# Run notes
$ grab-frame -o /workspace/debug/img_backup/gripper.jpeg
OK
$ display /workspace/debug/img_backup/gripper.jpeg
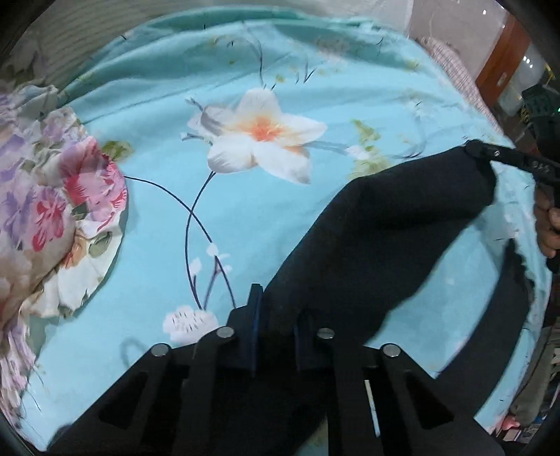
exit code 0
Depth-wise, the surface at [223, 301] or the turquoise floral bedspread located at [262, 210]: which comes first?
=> surface at [223, 301]
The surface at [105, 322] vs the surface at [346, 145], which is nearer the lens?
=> surface at [105, 322]
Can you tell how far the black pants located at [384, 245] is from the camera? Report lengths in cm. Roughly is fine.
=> 14
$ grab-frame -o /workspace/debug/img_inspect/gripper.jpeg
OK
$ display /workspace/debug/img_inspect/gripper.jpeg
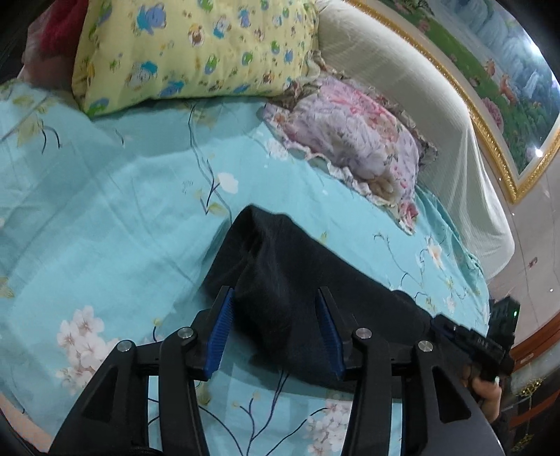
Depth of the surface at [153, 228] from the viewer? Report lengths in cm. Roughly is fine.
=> 16
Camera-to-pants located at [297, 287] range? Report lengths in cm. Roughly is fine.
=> 18
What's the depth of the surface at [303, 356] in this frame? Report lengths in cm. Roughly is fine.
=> 16
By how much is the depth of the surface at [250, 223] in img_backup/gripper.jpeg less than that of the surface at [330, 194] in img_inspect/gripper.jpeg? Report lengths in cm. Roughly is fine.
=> 21
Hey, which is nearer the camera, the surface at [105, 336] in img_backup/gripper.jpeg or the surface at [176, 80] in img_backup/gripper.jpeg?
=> surface at [105, 336] in img_backup/gripper.jpeg
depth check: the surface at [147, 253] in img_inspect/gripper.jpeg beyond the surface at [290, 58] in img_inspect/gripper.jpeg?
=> no
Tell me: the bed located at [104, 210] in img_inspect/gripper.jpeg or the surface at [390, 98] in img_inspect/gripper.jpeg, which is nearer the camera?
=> bed located at [104, 210] in img_inspect/gripper.jpeg
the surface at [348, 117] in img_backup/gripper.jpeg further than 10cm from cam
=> yes
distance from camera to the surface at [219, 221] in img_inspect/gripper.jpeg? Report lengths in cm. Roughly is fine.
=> 20
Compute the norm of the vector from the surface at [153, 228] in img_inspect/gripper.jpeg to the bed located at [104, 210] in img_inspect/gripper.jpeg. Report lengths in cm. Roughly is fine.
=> 5
